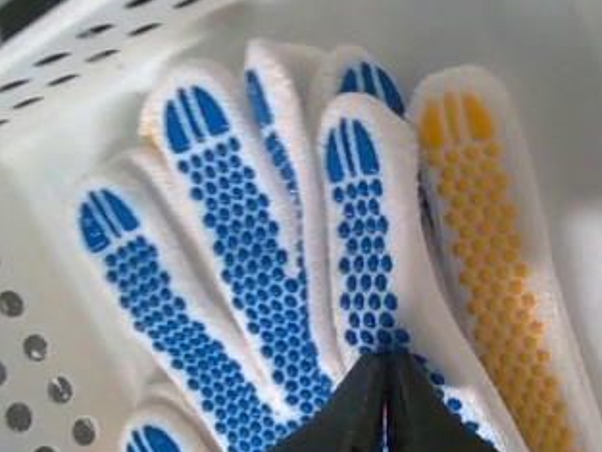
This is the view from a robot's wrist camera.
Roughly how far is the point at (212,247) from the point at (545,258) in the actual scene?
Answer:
80 millimetres
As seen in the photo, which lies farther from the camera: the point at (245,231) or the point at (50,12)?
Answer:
The point at (245,231)
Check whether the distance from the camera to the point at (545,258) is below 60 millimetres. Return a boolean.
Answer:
False
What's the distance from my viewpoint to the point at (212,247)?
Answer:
190 millimetres
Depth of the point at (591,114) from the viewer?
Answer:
162 millimetres
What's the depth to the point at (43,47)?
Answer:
166 millimetres
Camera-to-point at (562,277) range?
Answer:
175 millimetres
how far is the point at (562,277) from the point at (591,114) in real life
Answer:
40 millimetres
